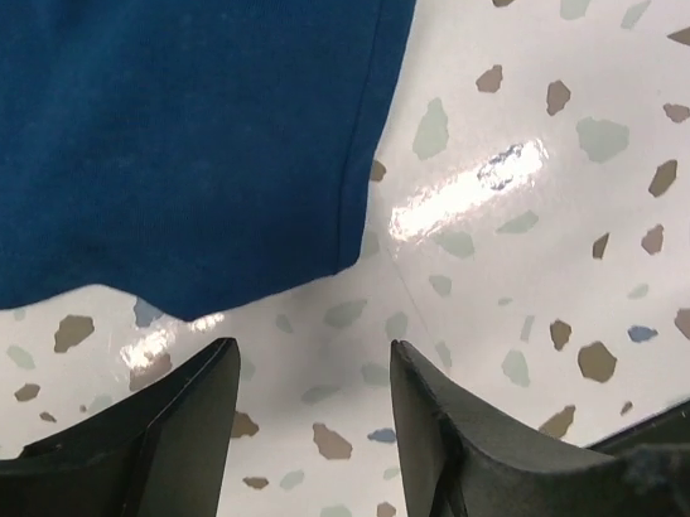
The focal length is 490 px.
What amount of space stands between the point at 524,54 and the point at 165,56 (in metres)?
0.118

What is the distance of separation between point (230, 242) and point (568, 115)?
12.6 centimetres

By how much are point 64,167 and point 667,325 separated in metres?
0.229

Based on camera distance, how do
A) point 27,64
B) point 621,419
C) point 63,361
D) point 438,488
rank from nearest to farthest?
point 438,488, point 27,64, point 63,361, point 621,419

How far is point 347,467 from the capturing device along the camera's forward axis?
0.653ft

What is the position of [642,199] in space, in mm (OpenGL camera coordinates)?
(109, 21, -180)

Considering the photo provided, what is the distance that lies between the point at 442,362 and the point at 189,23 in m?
0.148

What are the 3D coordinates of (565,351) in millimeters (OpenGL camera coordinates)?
(87, -36, -193)

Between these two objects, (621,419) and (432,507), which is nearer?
(432,507)

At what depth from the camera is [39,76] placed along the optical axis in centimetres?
15.6

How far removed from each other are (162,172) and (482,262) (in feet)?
0.386

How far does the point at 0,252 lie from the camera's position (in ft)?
0.534

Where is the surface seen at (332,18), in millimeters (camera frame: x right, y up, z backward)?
(-4, 76, -157)

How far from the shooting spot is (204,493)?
107 mm

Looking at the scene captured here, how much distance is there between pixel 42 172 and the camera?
16.1cm

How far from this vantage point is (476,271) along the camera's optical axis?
0.183 m

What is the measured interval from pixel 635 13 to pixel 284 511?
227 mm

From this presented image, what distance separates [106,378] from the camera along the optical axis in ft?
0.603

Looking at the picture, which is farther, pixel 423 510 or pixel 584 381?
pixel 584 381

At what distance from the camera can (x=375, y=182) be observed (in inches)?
6.81

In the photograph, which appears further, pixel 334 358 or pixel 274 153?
pixel 334 358

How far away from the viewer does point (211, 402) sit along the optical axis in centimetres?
11.2

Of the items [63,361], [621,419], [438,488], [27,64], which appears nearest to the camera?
[438,488]
